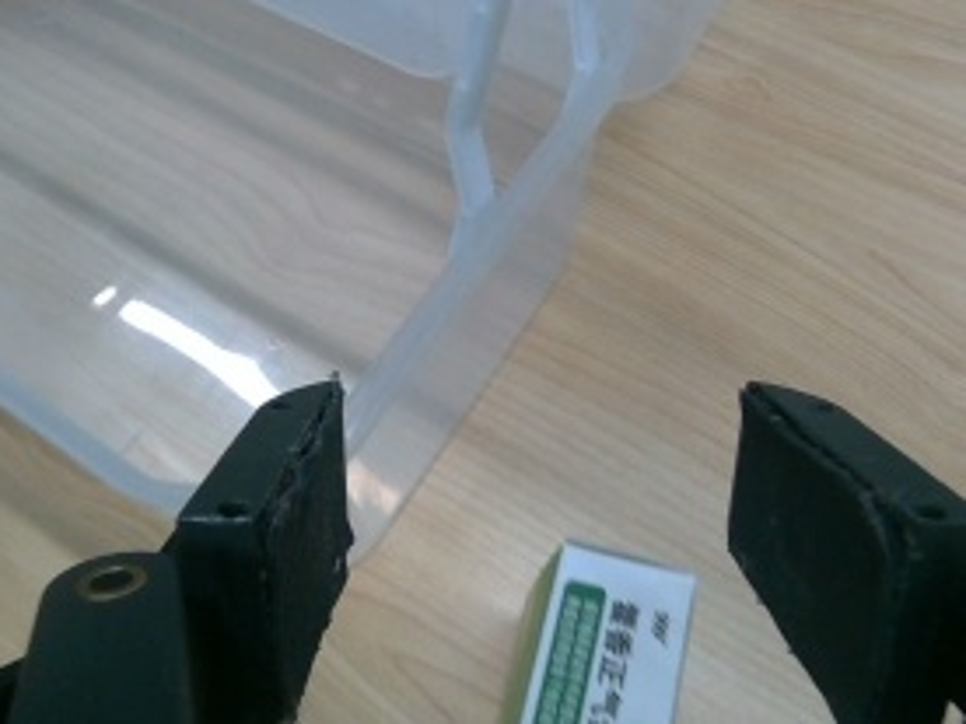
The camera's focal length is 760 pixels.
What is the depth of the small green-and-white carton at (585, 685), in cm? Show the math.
Actual span ≈ 2.7 cm
Opposite edges: (530, 672), (673, 707)
Apparent span = √((673 - 530)² + (707 - 672)²) = 147 px
Depth = focal length × actual span / apparent span = 760 × 2.7 / 147 = 14.0 cm
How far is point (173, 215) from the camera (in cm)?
30.6
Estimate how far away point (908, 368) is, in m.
0.276
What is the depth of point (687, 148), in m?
0.323
